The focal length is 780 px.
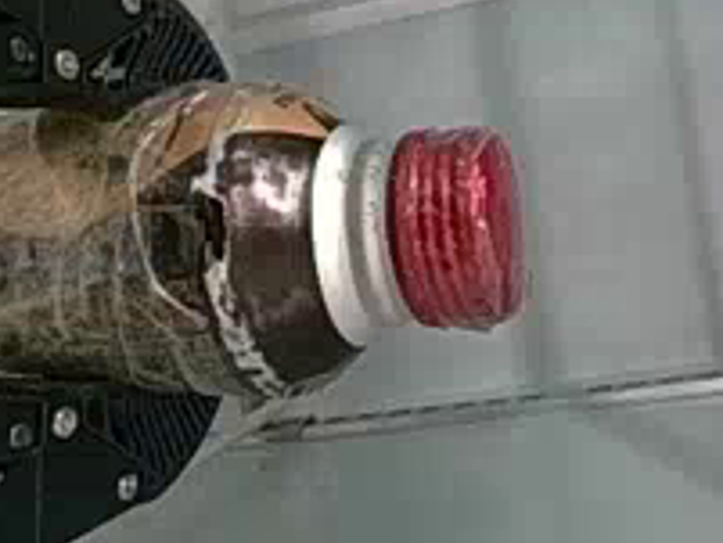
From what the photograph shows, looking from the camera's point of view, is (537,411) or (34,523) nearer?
(34,523)

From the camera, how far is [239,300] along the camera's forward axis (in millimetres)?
139

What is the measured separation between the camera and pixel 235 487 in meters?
0.290

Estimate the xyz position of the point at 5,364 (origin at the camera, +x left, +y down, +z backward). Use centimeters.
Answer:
(6.7, 1.8, -16.2)

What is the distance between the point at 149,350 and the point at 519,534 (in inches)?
4.17

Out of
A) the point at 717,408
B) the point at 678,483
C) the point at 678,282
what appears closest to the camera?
the point at 678,483

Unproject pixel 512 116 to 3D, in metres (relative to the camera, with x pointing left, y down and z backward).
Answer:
(-0.068, -0.069, -0.342)

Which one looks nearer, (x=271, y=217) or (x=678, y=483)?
(x=271, y=217)

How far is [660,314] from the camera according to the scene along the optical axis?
331 millimetres

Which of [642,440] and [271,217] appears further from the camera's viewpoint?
[642,440]

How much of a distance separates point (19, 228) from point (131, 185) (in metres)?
0.025

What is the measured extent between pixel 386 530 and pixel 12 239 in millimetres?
125

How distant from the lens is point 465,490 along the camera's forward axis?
23.8 cm

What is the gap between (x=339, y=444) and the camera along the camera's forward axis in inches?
12.72

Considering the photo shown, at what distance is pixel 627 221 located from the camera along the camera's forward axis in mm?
332

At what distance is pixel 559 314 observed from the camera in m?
0.345

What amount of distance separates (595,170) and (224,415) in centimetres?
18.8

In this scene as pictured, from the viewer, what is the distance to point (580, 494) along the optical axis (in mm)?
215

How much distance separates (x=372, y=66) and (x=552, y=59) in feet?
0.268

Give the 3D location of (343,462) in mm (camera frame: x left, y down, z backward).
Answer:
(5, 70, -295)

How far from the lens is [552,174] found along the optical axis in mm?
340

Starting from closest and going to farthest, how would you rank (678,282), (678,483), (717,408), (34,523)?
(34,523), (678,483), (717,408), (678,282)

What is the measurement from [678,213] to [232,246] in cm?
24.7
